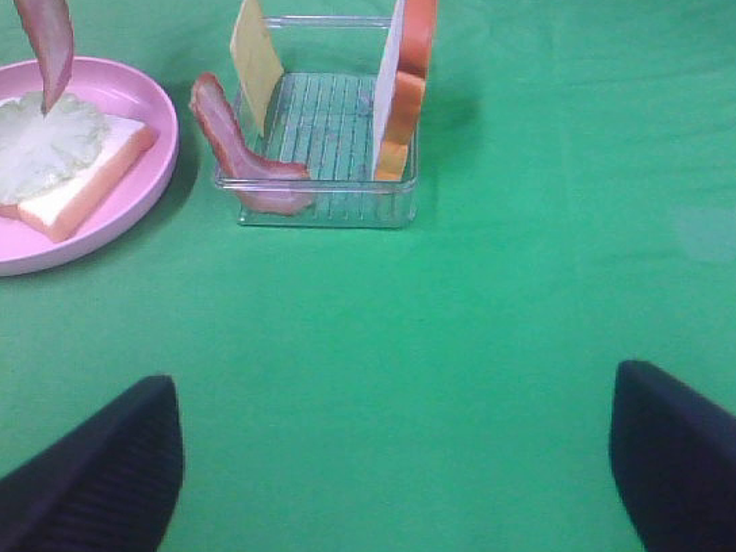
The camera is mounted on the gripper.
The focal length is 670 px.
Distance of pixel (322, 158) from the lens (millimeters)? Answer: Close to 504 mm.
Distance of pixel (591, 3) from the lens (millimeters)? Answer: Close to 616 mm.
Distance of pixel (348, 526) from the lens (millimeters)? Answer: Close to 346 mm.
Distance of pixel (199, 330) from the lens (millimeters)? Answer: Close to 417 mm.
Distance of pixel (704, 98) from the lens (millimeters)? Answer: Close to 533 mm.
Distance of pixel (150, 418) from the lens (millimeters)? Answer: Close to 107 mm.
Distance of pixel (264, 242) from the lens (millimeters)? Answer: 457 mm or so.
